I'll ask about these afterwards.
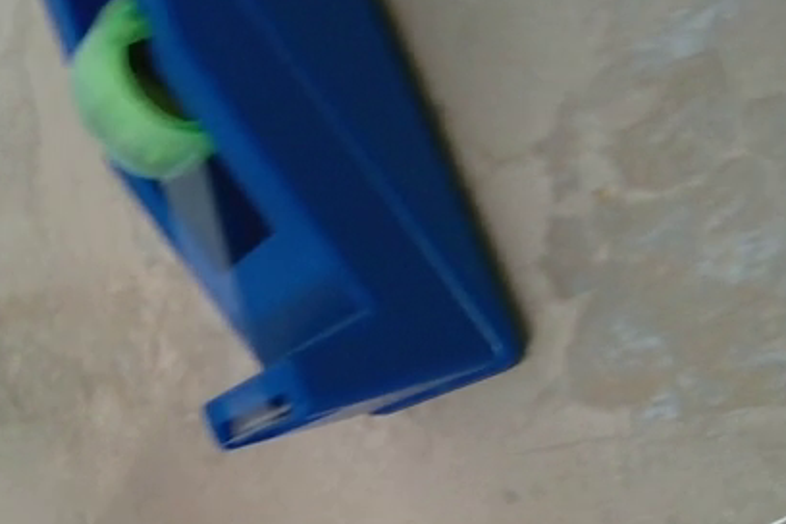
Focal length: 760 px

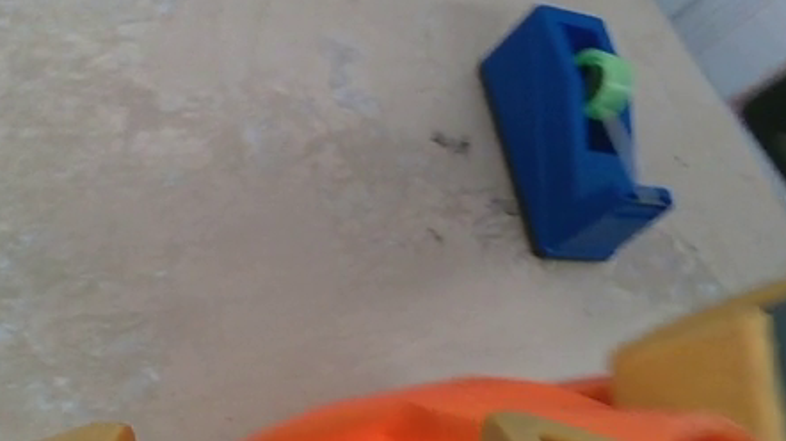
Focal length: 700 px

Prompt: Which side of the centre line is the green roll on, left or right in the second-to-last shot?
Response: Left

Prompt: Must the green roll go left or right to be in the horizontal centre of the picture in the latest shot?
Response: Left

